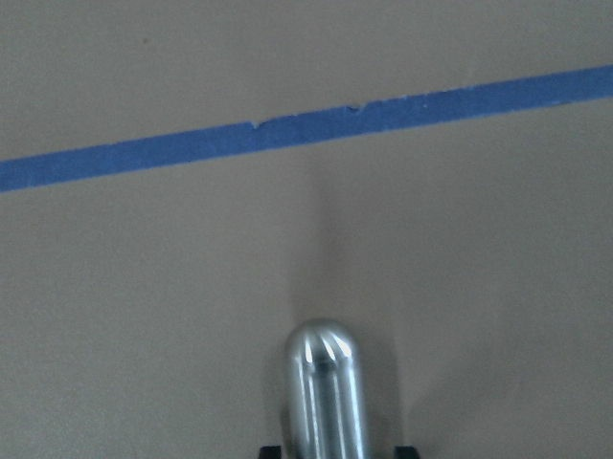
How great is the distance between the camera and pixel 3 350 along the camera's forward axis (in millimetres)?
155

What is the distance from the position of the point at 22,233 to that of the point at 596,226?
0.192 meters

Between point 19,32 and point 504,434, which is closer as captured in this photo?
point 19,32

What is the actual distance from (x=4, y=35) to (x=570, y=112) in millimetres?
181

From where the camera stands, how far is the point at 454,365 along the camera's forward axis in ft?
0.510

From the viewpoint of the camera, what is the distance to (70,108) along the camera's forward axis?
0.142 m

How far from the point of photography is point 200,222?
14.8cm

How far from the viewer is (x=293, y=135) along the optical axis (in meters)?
0.144

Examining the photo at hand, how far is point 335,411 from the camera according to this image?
149 mm

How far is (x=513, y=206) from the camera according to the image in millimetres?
147

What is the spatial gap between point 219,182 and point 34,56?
7.0 centimetres

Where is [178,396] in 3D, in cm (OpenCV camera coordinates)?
(-4.5, 5.8, 15.8)

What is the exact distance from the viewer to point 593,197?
5.77 inches

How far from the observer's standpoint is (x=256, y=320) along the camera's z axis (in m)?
0.153

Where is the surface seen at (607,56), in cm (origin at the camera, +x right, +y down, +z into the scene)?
(9.5, -5.6, 14.0)

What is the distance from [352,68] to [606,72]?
81 millimetres

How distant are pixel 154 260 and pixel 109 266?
15 millimetres

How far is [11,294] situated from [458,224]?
0.504 ft

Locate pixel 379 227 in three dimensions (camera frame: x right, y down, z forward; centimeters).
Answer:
(2.4, -0.2, 14.8)
